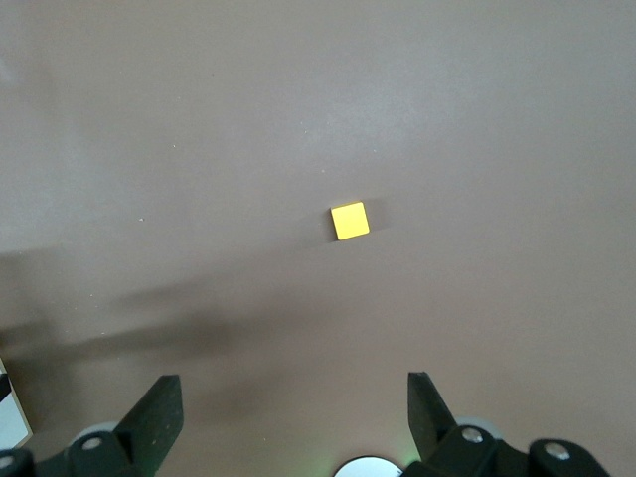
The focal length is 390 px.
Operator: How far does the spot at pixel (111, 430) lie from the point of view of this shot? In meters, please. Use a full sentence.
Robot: The spot at pixel (111, 430) lies at roughly 0.114 meters from the camera.
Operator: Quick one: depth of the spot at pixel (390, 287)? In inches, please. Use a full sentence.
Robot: From where the picture was taken, the spot at pixel (390, 287) is about 26.2 inches away.
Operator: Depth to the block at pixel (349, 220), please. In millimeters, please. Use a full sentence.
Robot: The block at pixel (349, 220) sits 607 millimeters from the camera.
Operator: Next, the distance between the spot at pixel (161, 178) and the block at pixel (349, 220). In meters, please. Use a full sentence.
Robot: The vector from the spot at pixel (161, 178) to the block at pixel (349, 220) has a length of 0.319 meters.
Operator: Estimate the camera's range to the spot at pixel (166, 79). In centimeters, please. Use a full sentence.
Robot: Looking through the camera, the spot at pixel (166, 79) is about 61.0 centimeters away.
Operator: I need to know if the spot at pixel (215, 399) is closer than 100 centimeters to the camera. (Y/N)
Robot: Y
